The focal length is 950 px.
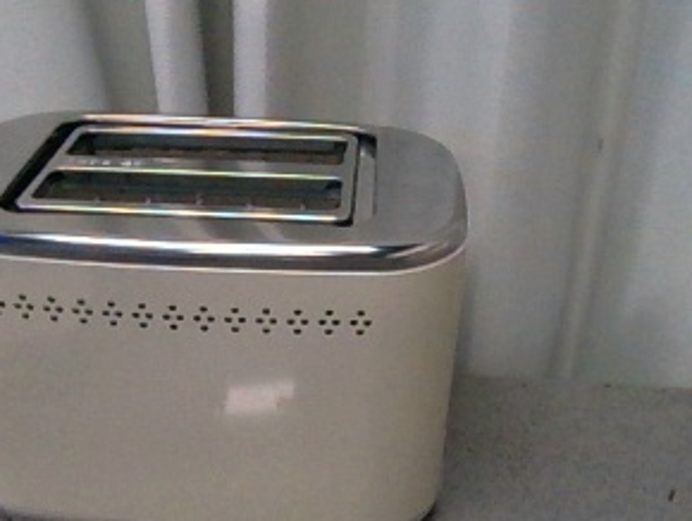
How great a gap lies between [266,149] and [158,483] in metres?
0.180

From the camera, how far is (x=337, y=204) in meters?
0.432

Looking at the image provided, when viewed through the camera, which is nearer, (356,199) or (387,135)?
(356,199)

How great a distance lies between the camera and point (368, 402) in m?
0.427

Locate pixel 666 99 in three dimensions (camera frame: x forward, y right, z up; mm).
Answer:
(580, 188, 94)

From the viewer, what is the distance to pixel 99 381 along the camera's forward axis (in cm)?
42.4

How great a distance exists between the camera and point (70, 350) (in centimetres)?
41.7

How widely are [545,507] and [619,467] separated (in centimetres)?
6.3

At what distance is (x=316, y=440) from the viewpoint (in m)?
0.435

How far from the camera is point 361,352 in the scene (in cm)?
41.3

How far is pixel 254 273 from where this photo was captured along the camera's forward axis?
15.62 inches

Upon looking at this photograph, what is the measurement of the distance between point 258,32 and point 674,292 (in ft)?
1.014

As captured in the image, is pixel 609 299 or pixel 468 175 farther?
pixel 609 299

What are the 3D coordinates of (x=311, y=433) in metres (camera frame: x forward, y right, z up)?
(0.434, -0.016, -0.080)

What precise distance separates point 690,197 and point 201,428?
338 mm

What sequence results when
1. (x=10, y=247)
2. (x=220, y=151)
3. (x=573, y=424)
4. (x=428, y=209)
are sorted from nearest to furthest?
(x=10, y=247) → (x=428, y=209) → (x=220, y=151) → (x=573, y=424)

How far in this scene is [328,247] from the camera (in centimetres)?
39.6

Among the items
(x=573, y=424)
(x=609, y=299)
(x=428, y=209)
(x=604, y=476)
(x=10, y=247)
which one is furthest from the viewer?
(x=609, y=299)

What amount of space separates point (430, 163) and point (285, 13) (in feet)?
0.497

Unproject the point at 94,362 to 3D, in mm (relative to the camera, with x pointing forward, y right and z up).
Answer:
(419, -113, -46)

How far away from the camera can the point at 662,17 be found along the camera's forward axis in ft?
1.857

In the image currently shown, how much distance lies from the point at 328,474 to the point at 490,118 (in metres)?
0.244

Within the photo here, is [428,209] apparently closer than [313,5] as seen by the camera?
Yes
